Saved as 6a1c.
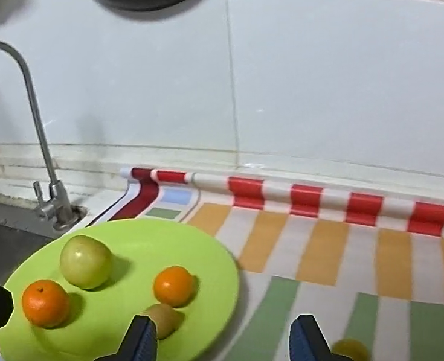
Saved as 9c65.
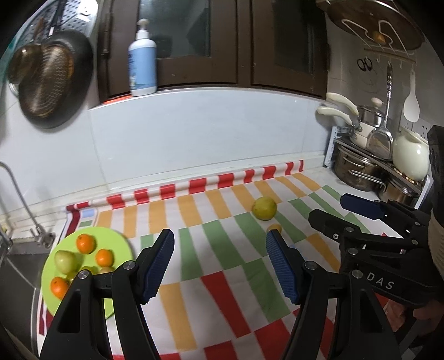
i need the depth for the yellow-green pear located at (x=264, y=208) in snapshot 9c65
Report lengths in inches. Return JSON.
{"answer_in": 12.8}
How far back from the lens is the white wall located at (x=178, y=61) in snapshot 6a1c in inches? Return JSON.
{"answer_in": 16.6}
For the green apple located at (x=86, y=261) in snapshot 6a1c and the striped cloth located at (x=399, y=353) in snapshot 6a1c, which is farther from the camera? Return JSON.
{"answer": "green apple"}
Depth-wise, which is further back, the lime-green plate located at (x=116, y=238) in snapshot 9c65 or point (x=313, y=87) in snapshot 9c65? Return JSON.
{"answer": "point (x=313, y=87) in snapshot 9c65"}
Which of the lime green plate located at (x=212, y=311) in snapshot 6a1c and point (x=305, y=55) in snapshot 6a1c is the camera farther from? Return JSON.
{"answer": "point (x=305, y=55) in snapshot 6a1c"}
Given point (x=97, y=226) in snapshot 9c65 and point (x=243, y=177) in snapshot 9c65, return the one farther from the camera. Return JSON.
{"answer": "point (x=243, y=177) in snapshot 9c65"}
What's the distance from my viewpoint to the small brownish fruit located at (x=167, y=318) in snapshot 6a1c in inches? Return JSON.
{"answer_in": 10.2}
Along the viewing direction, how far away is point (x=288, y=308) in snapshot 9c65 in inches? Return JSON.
{"answer_in": 7.2}
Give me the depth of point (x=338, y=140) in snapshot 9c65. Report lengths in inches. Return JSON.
{"answer_in": 18.7}
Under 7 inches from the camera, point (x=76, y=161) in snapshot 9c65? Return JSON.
{"answer": false}
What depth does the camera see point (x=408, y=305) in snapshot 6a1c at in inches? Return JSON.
{"answer_in": 10.8}
